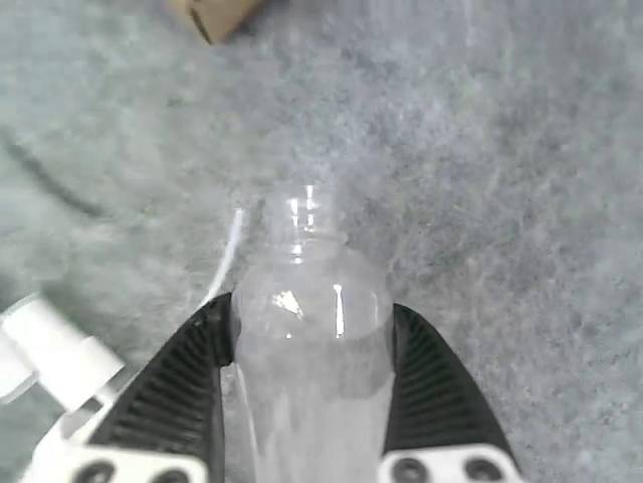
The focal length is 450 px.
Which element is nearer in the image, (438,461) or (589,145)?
(438,461)

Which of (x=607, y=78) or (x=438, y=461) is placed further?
(x=607, y=78)

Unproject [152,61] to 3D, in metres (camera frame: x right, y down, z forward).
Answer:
(-0.064, -0.064, 0.162)

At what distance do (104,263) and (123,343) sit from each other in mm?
33

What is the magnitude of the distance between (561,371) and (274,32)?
19.2cm

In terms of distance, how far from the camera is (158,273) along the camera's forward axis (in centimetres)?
17.7

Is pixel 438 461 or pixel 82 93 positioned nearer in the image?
pixel 438 461

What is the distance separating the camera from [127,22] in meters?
0.16

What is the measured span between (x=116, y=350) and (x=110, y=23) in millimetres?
121

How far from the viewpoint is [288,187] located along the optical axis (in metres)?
0.18

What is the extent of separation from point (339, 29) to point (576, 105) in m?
0.10

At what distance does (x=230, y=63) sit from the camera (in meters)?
0.17

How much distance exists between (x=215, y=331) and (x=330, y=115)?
0.314 ft

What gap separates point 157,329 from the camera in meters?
0.18

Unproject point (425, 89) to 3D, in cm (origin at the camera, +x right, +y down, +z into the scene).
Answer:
(3.7, -5.9, 17.6)

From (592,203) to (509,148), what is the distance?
0.150ft

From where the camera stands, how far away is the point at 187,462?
7.8cm

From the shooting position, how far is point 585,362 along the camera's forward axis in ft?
0.70

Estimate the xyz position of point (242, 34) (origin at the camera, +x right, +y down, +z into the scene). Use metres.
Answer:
(-0.032, -0.075, 0.164)

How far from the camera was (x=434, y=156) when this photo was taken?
0.597 feet

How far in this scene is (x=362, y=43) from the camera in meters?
0.17
